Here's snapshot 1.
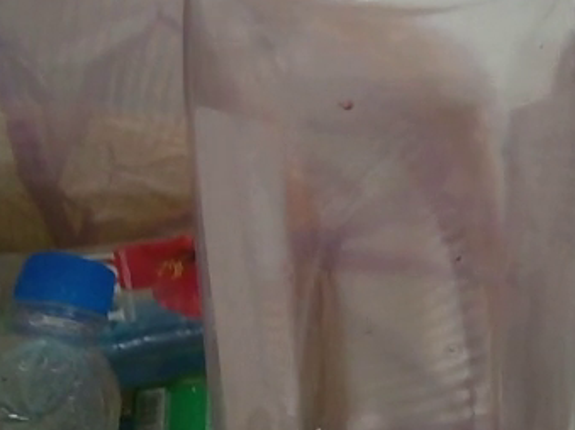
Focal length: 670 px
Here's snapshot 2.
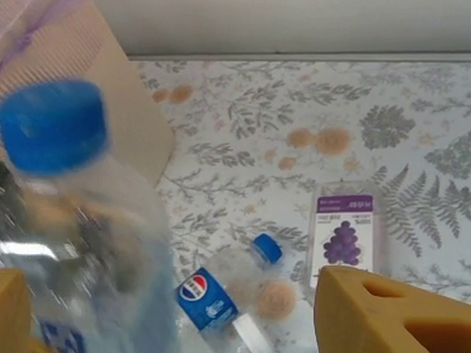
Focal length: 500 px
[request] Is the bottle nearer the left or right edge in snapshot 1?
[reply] right
